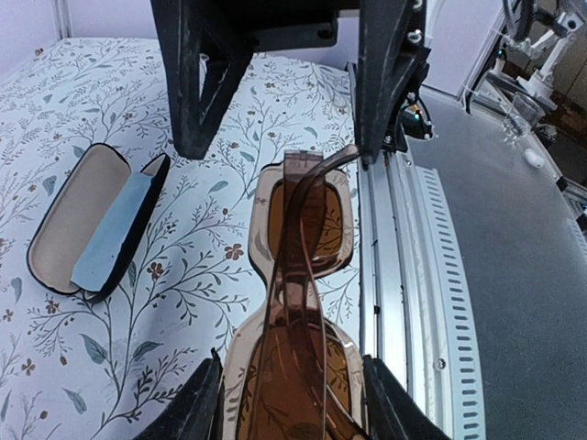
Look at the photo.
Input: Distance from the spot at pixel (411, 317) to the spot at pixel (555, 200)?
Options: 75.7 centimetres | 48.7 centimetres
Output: 48.7 centimetres
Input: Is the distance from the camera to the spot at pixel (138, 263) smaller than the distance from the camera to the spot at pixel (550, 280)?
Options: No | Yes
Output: Yes
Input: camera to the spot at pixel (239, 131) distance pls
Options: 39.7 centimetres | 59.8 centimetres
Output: 39.7 centimetres
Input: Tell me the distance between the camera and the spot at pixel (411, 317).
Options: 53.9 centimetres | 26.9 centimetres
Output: 26.9 centimetres
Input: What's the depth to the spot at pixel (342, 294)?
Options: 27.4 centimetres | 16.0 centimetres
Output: 27.4 centimetres
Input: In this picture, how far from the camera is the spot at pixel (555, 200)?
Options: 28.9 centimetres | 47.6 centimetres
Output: 47.6 centimetres
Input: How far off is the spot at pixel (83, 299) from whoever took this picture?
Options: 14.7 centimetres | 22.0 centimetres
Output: 22.0 centimetres
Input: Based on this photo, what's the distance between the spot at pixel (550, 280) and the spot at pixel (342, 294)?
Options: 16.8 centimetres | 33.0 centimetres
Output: 33.0 centimetres
